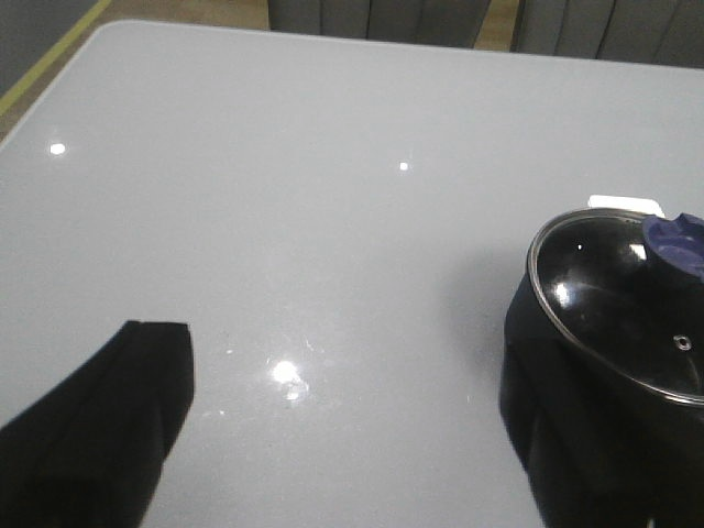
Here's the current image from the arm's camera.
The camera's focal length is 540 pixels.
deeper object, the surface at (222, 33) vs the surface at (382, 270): the surface at (222, 33)
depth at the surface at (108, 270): 18.4 inches
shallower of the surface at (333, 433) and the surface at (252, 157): the surface at (333, 433)
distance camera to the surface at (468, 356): 17.1 inches
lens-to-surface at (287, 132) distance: 24.7 inches
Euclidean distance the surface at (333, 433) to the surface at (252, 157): 12.7 inches
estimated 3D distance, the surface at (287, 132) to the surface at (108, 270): 10.2 inches
